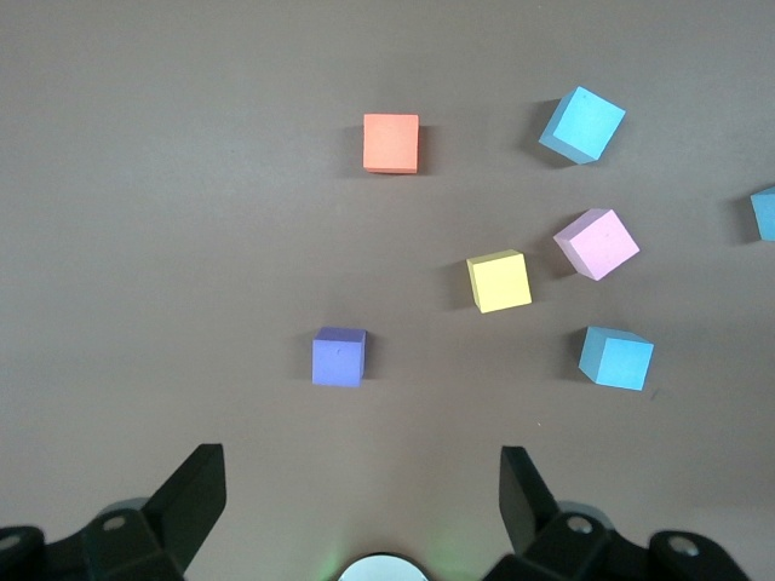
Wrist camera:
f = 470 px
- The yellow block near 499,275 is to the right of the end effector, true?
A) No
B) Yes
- B
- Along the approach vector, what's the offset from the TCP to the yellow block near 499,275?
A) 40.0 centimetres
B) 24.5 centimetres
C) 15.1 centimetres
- A
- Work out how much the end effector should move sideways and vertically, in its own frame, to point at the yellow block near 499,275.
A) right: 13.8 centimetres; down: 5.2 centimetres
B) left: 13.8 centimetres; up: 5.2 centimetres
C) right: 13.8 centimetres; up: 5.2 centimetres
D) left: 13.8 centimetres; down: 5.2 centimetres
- C
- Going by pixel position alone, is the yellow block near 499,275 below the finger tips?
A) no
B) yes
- A
